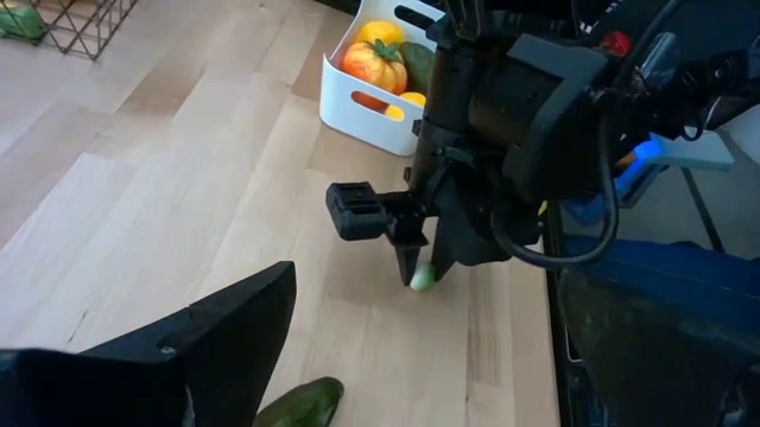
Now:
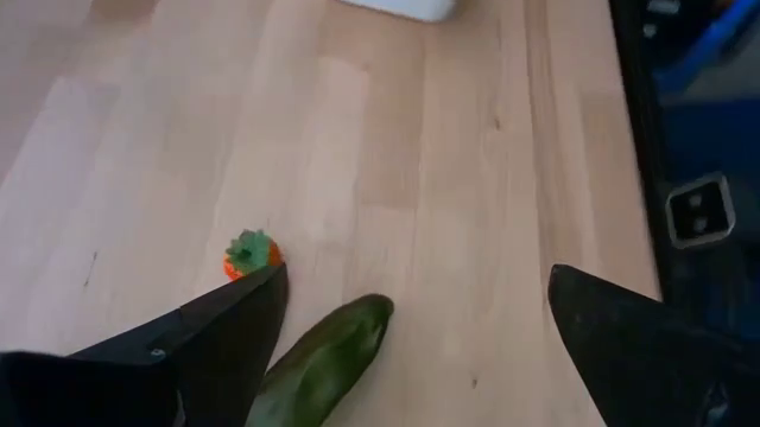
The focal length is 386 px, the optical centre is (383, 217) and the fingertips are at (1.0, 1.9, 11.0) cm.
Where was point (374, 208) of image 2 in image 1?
[336, 301]
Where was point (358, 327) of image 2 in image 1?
[313, 405]
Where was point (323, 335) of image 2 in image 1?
[284, 408]
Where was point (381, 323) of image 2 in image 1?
[333, 404]
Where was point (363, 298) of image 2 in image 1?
[321, 379]
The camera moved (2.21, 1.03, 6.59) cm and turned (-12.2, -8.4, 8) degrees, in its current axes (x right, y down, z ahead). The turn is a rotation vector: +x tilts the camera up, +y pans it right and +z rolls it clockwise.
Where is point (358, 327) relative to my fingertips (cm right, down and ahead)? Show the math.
Same point in image 1: (313, 405)
Lens distortion: small
Corrected for the turn = (313, 405) rotated by (12.2, 8.4, -8) degrees = (392, 314)
Parallax in x = 392 - 358 = 34 px
Pixels from centre = 392 - 383 = 9 px
Depth = (focal length × move right - pixels from centre × move ahead) / parallax = (386 × 2.21 - 9 × 6.59) / 34 = (853.06 - 59.31) / 34 = 793.75 / 34 = 23.3 cm
Right of the camera = (x - centre x) × depth / focal length = (358 - 383) × 23.3 / 386 = -1.5 cm
Down from the camera = (y - centre y) × depth / focal length = (327 - 217) × 23.3 / 386 = 6.6 cm
From the fingertips = (right, down, depth) - fingertips = (-1.5, 6.6, 23.3) - (1.0, 1.9, 11.0) = (-2.5, 4.7, 12.3) cm
Between the fingers? no
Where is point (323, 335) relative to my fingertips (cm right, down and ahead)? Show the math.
Same point in image 1: (284, 408)
Lens distortion: small
Corrected for the turn = (284, 408) rotated by (12.2, 8.4, -8) degrees = (367, 318)
Parallax in x = 367 - 323 = 44 px
Pixels from centre = 367 - 383 = -16 px
Depth = (focal length × move right - pixels from centre × move ahead) / parallax = (386 × 2.21 - (-16) × 6.59) / 44 = (853.06 - (-105.44)) / 44 = 958.5 / 44 = 21.8 cm
Right of the camera = (x - centre x) × depth / focal length = (323 - 383) × 21.8 / 386 = -3.4 cm
Down from the camera = (y - centre y) × depth / focal length = (335 - 217) × 21.8 / 386 = 6.7 cm
From the fingertips = (right, down, depth) - fingertips = (-3.4, 6.7, 21.8) - (1.0, 1.9, 11.0) = (-4.4, 4.8, 10.8) cm
Between the fingers? no
